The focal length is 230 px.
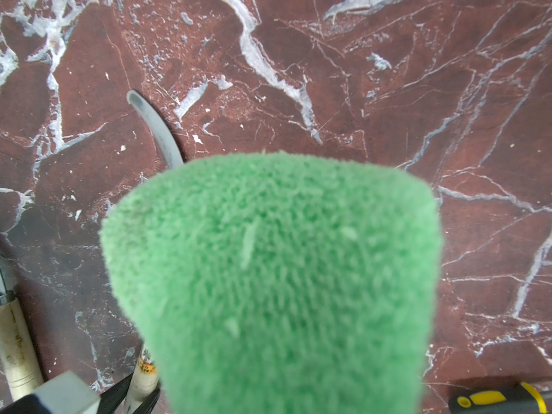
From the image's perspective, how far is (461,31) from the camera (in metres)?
0.14

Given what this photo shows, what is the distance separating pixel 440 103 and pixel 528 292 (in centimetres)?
14.4

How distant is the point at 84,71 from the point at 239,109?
5.05 inches

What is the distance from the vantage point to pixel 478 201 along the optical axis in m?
0.16

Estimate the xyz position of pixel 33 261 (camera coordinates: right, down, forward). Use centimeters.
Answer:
(-24.3, 5.1, 23.5)

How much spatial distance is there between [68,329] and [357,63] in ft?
1.18

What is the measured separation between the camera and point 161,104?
0.18m

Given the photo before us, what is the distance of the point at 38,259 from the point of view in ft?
0.77

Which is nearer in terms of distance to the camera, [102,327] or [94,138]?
[94,138]

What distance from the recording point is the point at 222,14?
0.16m

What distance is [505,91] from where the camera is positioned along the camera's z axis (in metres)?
0.14

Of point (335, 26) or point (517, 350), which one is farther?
point (517, 350)

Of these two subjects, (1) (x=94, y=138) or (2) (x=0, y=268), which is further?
(2) (x=0, y=268)

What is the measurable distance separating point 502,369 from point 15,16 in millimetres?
464

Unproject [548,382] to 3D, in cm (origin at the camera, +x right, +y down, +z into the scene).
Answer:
(21.3, 12.7, 18.2)

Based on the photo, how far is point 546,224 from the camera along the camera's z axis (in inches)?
6.20

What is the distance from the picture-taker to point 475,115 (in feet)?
0.49

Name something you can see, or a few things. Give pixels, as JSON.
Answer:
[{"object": "green fuzzy rag", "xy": [274, 269]}]
